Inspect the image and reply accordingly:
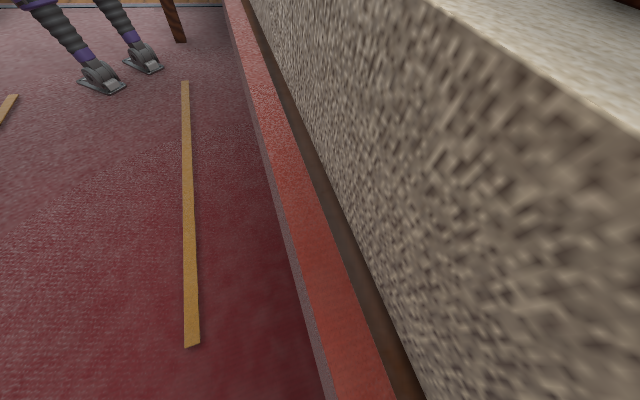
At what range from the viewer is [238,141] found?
0.806 metres

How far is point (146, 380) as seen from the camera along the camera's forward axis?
0.431 m

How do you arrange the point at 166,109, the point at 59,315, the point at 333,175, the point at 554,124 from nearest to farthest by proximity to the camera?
the point at 554,124 → the point at 333,175 → the point at 59,315 → the point at 166,109

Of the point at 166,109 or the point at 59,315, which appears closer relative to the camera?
the point at 59,315

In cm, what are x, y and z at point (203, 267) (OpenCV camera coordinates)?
(-28.4, 16.4, 55.5)

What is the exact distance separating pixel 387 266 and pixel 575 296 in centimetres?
16.9

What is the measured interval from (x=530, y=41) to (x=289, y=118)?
470mm

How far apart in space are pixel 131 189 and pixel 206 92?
51.3cm

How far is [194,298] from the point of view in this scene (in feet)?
1.663

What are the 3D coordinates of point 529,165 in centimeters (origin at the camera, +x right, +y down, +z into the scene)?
(9.7, -1.6, 10.6)

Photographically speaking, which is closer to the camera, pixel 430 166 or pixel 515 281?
pixel 515 281

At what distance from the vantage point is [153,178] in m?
0.687

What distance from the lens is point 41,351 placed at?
0.441m

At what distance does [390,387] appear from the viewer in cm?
24.6

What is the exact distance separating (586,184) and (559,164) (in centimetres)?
1.2

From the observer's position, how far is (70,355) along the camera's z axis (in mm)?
442

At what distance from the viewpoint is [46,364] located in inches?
16.98

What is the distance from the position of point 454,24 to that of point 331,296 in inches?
11.16

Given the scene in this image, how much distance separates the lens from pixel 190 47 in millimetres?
1146

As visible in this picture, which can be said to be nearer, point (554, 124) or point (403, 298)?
point (554, 124)

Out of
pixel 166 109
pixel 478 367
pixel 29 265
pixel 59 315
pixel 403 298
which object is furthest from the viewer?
pixel 166 109

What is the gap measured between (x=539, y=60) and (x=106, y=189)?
0.898 m

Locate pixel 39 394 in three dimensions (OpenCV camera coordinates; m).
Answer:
(-0.502, 0.348, 0.408)
